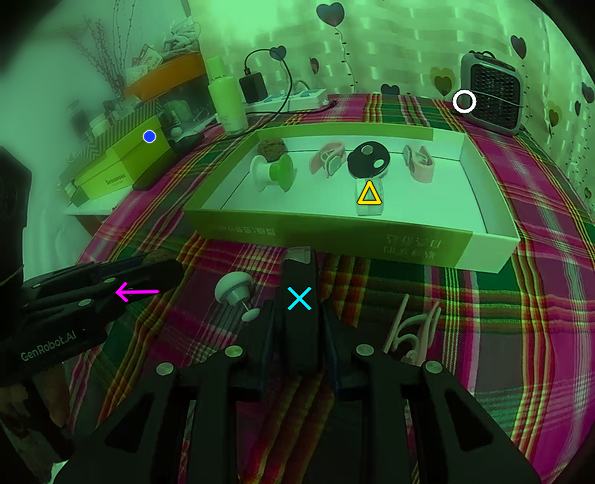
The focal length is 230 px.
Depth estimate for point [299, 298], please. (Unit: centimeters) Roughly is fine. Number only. 11
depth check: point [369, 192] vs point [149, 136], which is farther point [149, 136]
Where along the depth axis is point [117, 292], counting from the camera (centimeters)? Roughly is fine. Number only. 9
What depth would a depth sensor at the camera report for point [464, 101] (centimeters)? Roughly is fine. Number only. 24
